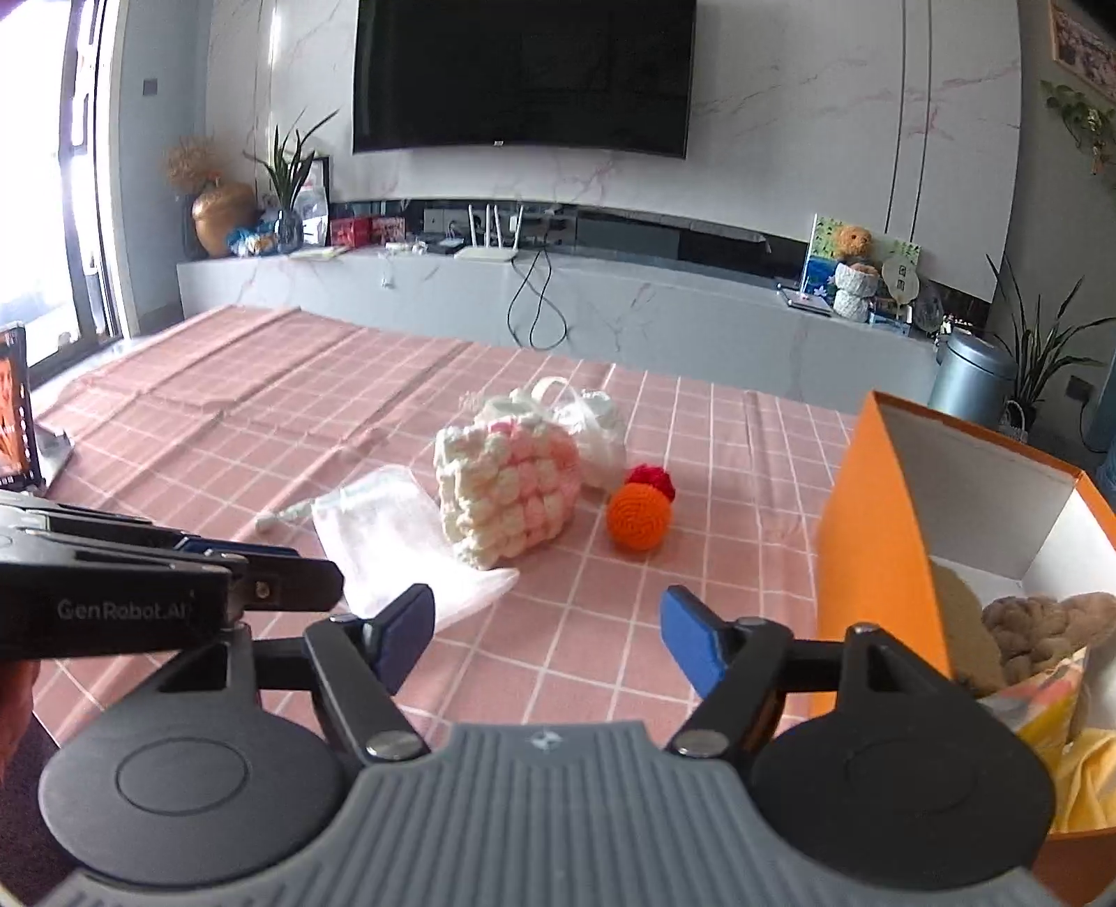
Fingers open to 25 millimeters. Is the orange crochet ball too wide for them? Answer yes or no. yes
Relative to the orange box at [928, 486], is the orange crochet ball on the left or the right in the image? left
Direction check: does moving the white pouch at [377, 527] to the orange crochet ball mean going left or right in the image? right
